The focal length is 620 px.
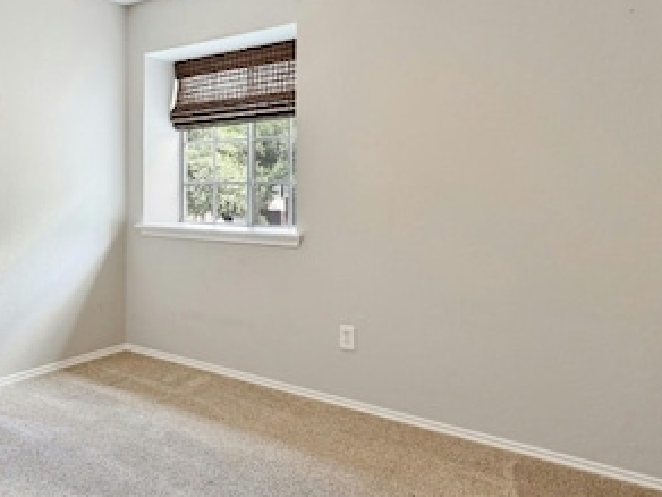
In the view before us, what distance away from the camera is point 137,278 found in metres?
3.80

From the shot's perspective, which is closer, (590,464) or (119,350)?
(590,464)

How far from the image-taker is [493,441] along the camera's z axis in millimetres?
2880

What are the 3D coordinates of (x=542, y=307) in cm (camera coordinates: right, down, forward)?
(78, 21, 274)

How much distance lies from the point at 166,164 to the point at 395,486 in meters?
2.39

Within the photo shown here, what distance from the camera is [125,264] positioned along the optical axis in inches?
151

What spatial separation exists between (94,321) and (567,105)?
2759mm

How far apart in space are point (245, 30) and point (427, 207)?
4.49ft

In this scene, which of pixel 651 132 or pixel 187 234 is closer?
pixel 651 132

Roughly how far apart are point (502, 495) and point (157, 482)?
1202 mm

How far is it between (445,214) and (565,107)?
2.04ft

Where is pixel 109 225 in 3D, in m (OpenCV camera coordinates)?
(-1.41, -0.14, 3.71)

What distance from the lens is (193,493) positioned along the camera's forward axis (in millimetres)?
2210

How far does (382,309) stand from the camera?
3056 mm

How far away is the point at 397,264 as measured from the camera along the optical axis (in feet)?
9.83

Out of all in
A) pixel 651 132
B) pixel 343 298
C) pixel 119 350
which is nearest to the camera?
pixel 651 132

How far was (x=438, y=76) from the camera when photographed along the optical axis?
283 centimetres

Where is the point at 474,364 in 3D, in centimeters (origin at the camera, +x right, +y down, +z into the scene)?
(56, 47, 289)

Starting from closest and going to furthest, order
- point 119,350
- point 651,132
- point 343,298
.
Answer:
1. point 651,132
2. point 343,298
3. point 119,350

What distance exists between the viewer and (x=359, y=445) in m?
2.75

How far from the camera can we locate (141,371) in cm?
347

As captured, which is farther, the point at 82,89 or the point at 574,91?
the point at 82,89

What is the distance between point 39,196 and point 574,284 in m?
2.60
